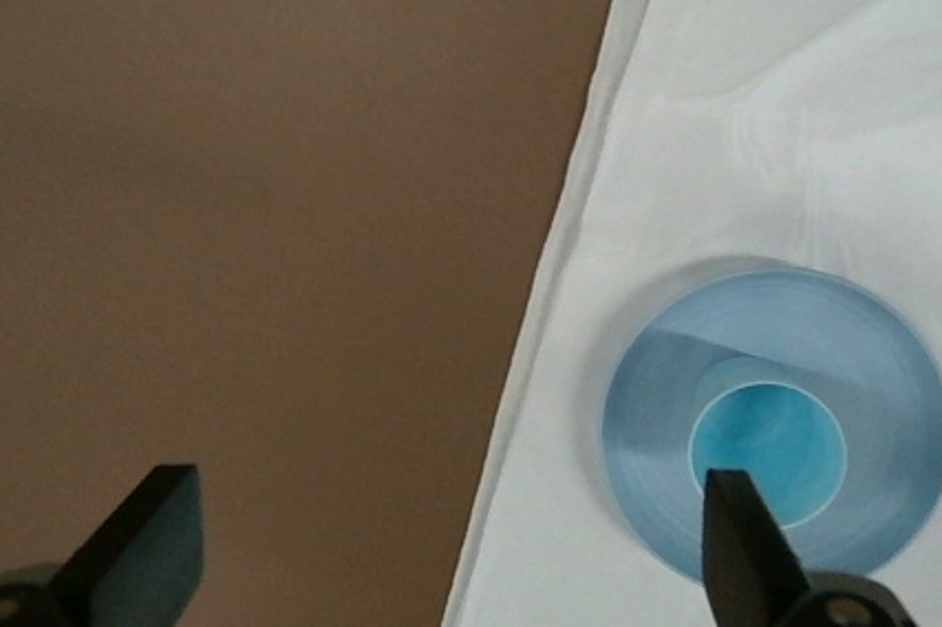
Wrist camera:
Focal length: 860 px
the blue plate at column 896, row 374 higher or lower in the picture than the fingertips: higher
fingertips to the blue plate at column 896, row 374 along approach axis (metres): 0.321
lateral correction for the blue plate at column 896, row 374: right
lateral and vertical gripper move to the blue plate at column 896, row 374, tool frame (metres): 0.235 to the right; 0.069 down
